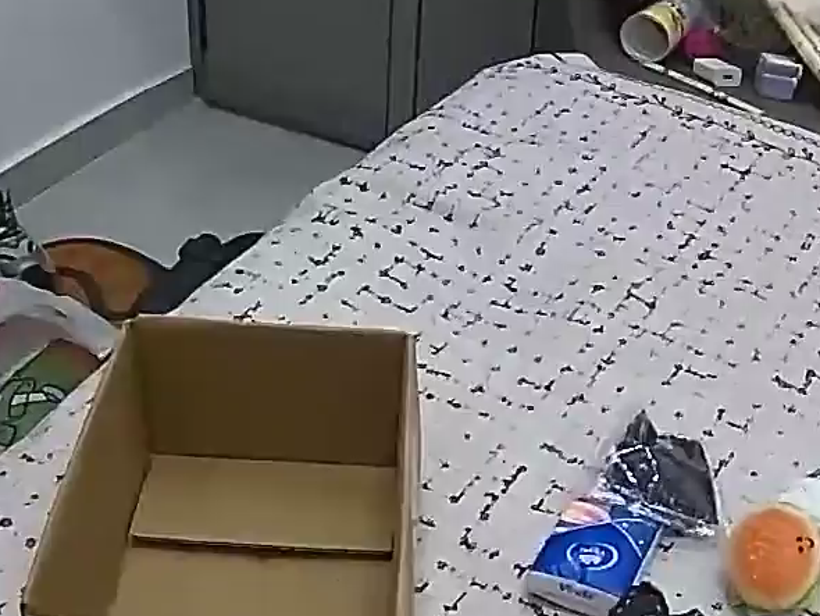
Operator: Suppose the image is cut down the middle and the two halves trade places. Would the part of the patterned cover at (592, 245) then sit in the right-hand half?
Robot: no
Operator: Would cropping away the left half of the photo leave the blue tissue pack at (599, 547) in it?
Robot: yes
Operator: With sorted(objs, key=lambda o: -o.x), would the blue tissue pack at (599, 547) appear before or after a detection at the image's centre column?
Robot: before
Operator: To tow the patterned cover at (592, 245) toward the nearer side edge of the picture, do you pull it left?
Robot: no
